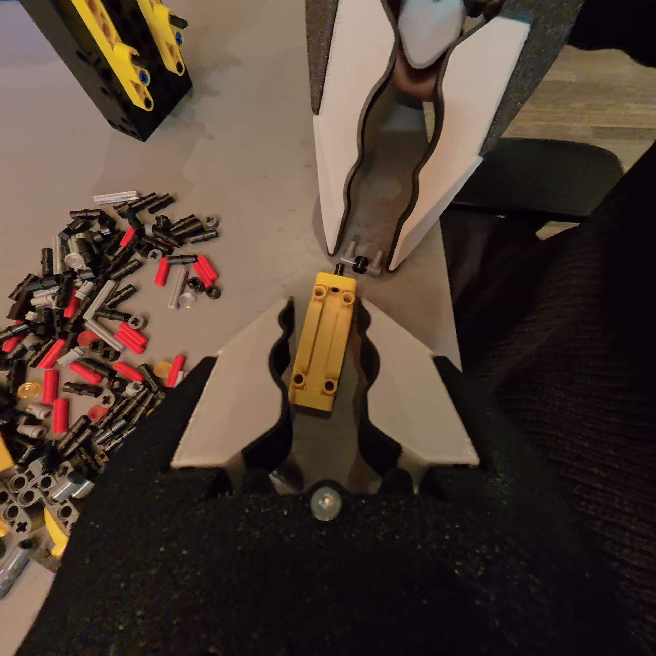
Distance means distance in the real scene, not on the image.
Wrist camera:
The segment joining the point at <39, 178> and the point at <219, 186> has a length of ten centimetres.
From the viewpoint of this photo, the point at <180, 157> is seventeen centimetres away.
From the lens, the point at <467, 50> is about ten centimetres away.
The distance from the camera to the point at <219, 186> is seventeen centimetres.
The estimated depth of the point at <39, 178> from the camera is sixteen centimetres.
In camera coordinates, the point at <131, 444> has a depth of seven centimetres.
